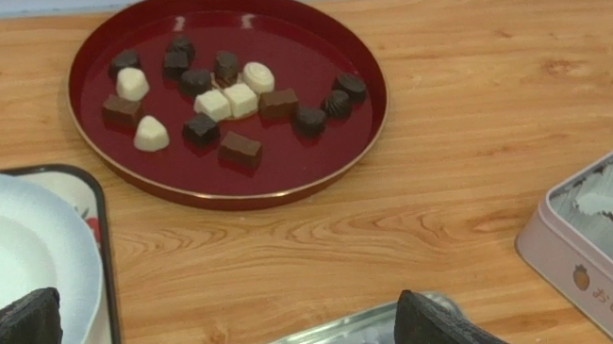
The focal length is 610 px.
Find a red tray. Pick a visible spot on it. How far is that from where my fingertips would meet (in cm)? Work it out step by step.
Where the fingertips would meet: at (227, 309), depth ≈ 14.9 cm
Red tray: at (298, 41), depth ≈ 65.2 cm
Forward = object depth - fingertip depth = 65.2 - 14.9 = 50.3 cm
Right of the fingertips ≈ 7.3 cm
Down from the fingertips ≈ -22.1 cm
Total distance = √(forward² + right² + down²) = √(50.3² + 7.3² + (-22.1)²) = 55.4 cm
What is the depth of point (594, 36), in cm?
69.6
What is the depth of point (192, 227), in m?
0.503
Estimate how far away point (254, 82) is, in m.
0.593
